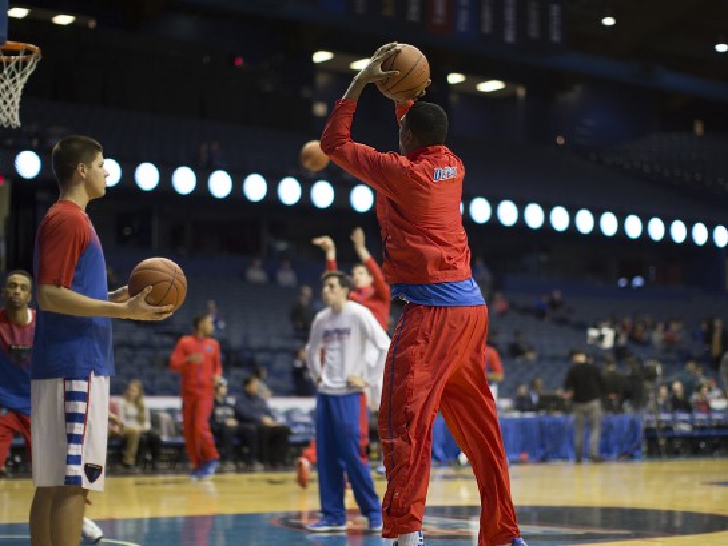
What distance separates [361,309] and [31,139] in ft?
48.5

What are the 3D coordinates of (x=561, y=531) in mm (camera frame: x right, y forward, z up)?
(1396, 8396, -1831)

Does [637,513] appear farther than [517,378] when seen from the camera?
No

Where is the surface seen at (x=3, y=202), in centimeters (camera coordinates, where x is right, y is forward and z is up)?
(-835, 2824, 164)

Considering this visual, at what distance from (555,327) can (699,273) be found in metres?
10.9

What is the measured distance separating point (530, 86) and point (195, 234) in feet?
38.4

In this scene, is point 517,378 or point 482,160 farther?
point 482,160

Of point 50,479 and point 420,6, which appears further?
point 420,6

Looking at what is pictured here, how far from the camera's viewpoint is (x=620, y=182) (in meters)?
34.0

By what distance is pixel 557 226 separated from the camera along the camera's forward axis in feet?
96.5

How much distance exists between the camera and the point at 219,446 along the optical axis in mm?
17528

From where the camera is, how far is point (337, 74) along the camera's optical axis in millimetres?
32839

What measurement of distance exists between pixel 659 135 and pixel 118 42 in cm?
1767

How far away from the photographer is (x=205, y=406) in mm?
15348

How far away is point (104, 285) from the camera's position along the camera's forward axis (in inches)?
212

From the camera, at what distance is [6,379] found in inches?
298

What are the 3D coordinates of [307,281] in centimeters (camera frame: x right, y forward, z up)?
(-137, 2946, -20)

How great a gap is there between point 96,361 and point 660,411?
18.5 m

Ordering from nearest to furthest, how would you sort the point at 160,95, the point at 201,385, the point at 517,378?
1. the point at 201,385
2. the point at 517,378
3. the point at 160,95

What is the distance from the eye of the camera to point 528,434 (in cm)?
1957

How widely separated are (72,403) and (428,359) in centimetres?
150

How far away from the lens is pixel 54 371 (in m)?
5.15

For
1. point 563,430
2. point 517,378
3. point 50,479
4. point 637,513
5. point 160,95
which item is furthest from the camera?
point 160,95
